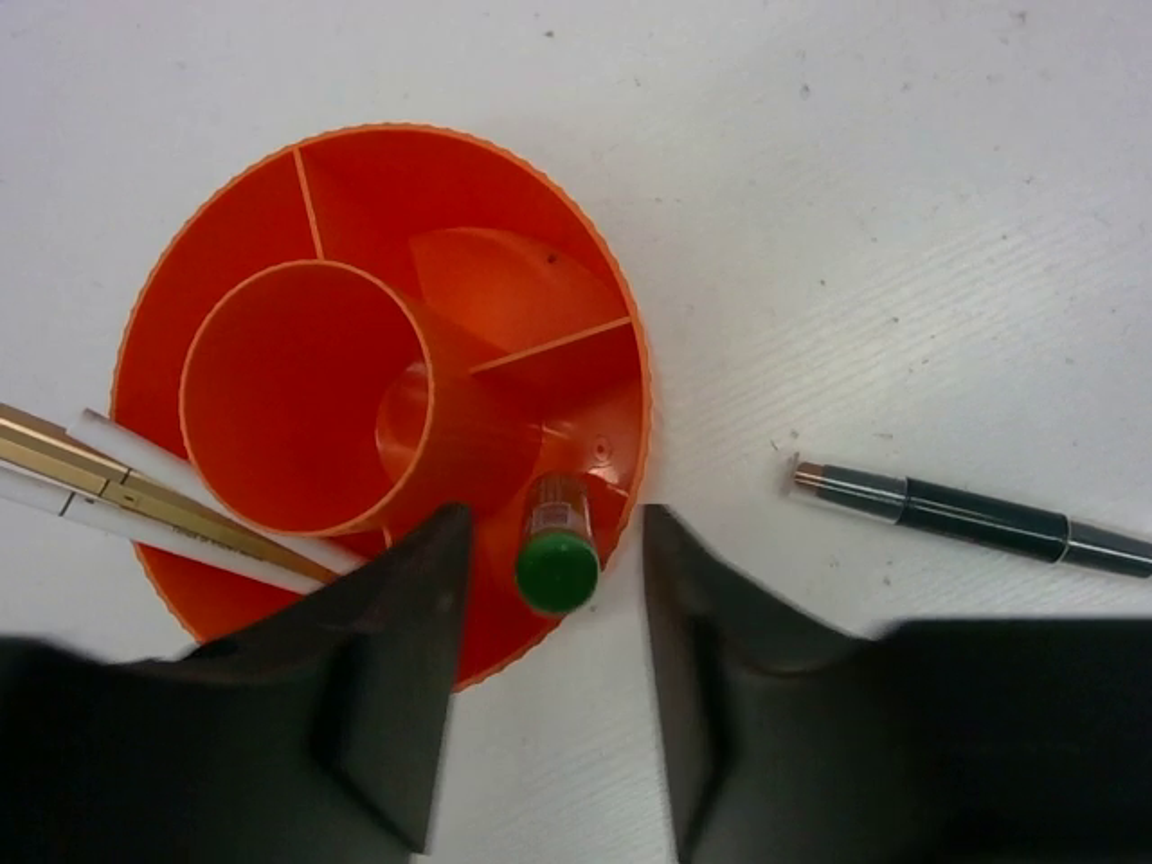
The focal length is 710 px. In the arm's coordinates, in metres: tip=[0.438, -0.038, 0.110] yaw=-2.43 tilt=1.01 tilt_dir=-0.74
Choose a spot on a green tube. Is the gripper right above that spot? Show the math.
Green tube: pixel (557, 566)
Spot straight below the gripper: (553, 518)
Gap right in the image ≈ 0.004 m
Gap up in the image ≈ -0.009 m
Image right, in the arm's axes = (cos(yaw), sin(yaw)) = (cos(-2.43), sin(-2.43)) = (-0.757, -0.653)
Image up, in the arm's axes = (-sin(yaw), cos(yaw)) = (0.653, -0.757)
Move = gap right × image right + gap up × image up = 0.004 × (-0.757, -0.653) + (-0.009) × (0.653, -0.757) = (-0.009, 0.004) m
Goal = tip + move = (0.438, -0.038) + (-0.009, 0.004) = (0.429, -0.034) m
Length of the move = √((-0.009)² + 0.004²) = 0.010 m
Lined up (within 0.02 m)? 0.010 < 0.02, so yes
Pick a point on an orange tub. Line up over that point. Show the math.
Orange tub: pixel (234, 198)
Spot straight below the gripper: (553, 518)
Gap right in the image ≈ -0.091 m
Gap up in the image ≈ 0.086 m
Image right, in the arm's axes = (cos(yaw), sin(yaw)) = (cos(-2.43), sin(-2.43)) = (-0.757, -0.653)
Image up, in the arm's axes = (-sin(yaw), cos(yaw)) = (0.653, -0.757)
Move = gap right × image right + gap up × image up = -0.091 × (-0.757, -0.653) + 0.086 × (0.653, -0.757) = (0.125, -0.006) m
Goal = tip + move = (0.438, -0.038) + (0.125, -0.006) = (0.563, -0.044) m
Length of the move = √(0.125² + (-0.006)²) = 0.125 m
Already lined up (within 0.02 m)? 0.125 ≥ 0.02, so no
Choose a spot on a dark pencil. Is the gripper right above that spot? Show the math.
Dark pencil: pixel (972, 519)
Spot straight below the gripper: (553, 518)
Gap right in the image ≈ 0.113 m
Gap up in the image ≈ 0.000 m
Image right, in the arm's axes = (cos(yaw), sin(yaw)) = (cos(-2.43), sin(-2.43)) = (-0.757, -0.653)
Image up, in the arm's axes = (-sin(yaw), cos(yaw)) = (0.653, -0.757)
Move = gap right × image right + gap up × image up = 0.113 × (-0.757, -0.653) + 0.000 × (0.653, -0.757) = (-0.086, -0.074) m
Goal = tip + move = (0.438, -0.038) + (-0.086, -0.074) = (0.352, -0.112) m
Length of the move = √((-0.086)² + (-0.074)²) = 0.113 m
Lined up (within 0.02 m)? 0.113 ≥ 0.02, so no
